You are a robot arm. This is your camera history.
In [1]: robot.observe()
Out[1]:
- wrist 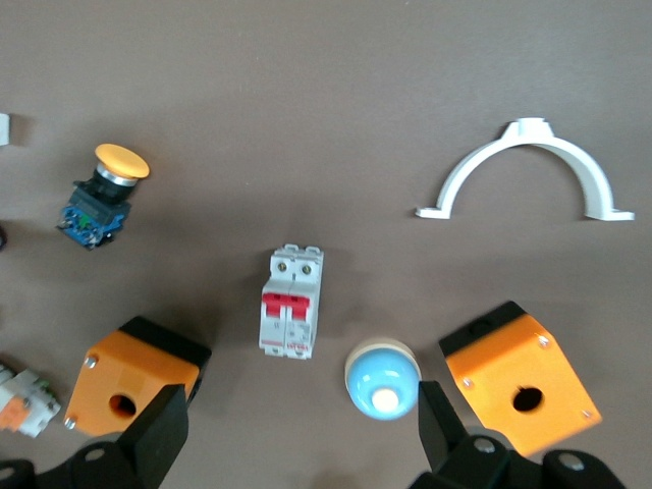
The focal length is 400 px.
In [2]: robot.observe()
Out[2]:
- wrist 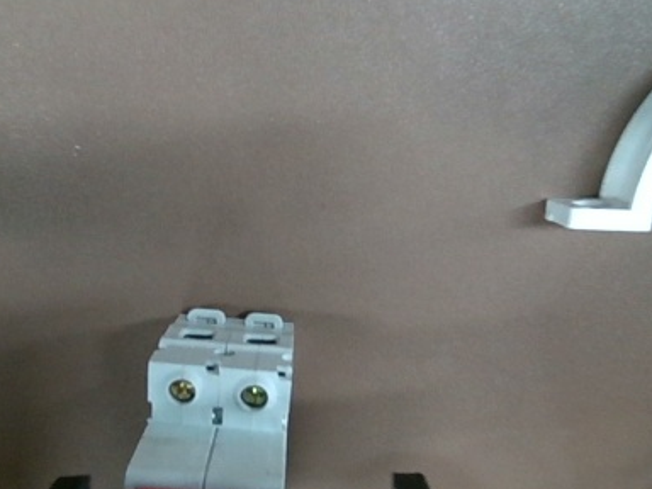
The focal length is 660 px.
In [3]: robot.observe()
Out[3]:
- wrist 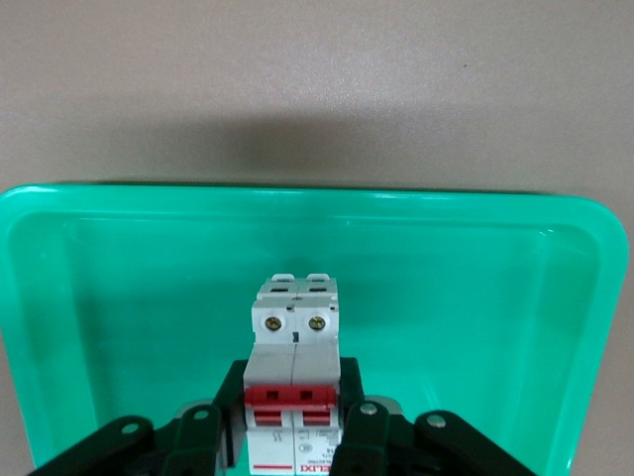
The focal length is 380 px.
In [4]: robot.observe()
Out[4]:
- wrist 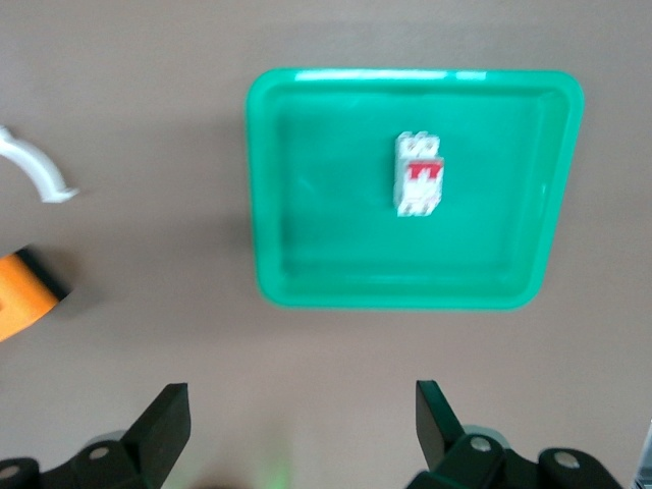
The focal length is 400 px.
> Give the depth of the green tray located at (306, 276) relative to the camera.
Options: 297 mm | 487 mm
487 mm
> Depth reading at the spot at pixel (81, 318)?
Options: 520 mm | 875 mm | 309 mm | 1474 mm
520 mm
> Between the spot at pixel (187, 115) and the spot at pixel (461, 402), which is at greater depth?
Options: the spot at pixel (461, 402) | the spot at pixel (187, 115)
the spot at pixel (461, 402)
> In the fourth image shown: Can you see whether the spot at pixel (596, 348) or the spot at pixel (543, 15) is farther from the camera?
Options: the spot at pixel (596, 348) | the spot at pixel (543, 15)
the spot at pixel (596, 348)
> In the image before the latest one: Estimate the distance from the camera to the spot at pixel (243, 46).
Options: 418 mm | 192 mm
192 mm
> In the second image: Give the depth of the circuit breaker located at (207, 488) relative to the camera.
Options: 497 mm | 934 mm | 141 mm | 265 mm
141 mm
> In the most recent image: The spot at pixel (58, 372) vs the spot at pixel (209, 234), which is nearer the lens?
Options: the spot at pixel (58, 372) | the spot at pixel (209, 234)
the spot at pixel (209, 234)
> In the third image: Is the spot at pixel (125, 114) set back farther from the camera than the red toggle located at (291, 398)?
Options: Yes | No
Yes
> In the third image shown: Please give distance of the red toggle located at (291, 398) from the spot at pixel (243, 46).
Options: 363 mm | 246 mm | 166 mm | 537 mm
166 mm
